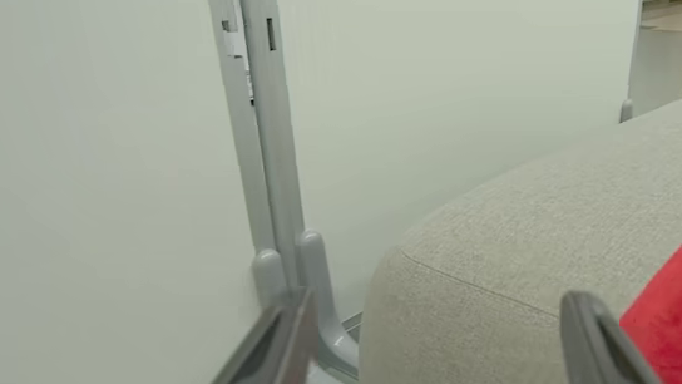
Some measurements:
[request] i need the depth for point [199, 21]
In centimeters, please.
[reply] About 66.0 cm.
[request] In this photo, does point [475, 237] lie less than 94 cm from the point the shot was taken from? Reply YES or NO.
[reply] YES.
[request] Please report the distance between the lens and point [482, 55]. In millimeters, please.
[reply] About 966 mm.
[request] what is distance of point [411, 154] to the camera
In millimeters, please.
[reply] About 904 mm.
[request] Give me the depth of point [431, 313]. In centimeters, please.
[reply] About 48.0 cm.
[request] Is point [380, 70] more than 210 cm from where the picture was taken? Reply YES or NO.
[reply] NO.
